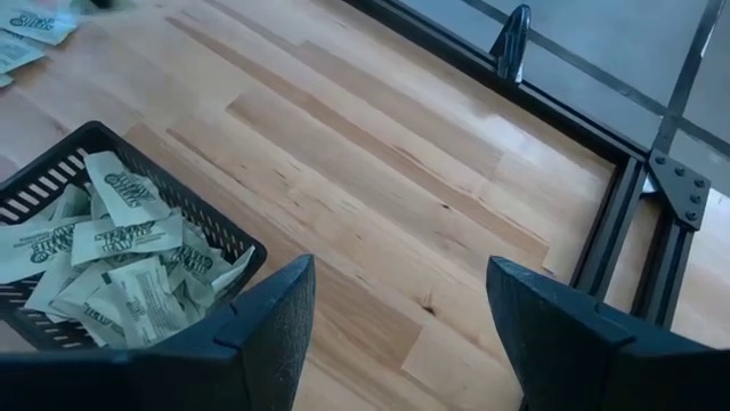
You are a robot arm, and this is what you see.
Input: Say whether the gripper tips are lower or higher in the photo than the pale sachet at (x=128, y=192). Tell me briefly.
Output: In the photo, the gripper tips appear lower than the pale sachet at (x=128, y=192).
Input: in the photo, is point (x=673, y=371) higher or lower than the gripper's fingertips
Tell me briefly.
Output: Point (x=673, y=371) is lower in the photo.
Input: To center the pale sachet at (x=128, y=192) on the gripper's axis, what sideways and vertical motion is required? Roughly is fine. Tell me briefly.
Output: Go 0.18 m left and 0.02 m down.
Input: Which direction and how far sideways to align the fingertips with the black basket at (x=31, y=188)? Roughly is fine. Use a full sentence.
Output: To be in line with the black basket, the fingertips should slide 0.23 m left.
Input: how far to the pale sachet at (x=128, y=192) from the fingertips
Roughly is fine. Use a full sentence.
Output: The pale sachet at (x=128, y=192) is located 0.23 m from the end effector's fingertips.
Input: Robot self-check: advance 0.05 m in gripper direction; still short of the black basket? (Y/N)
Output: Y
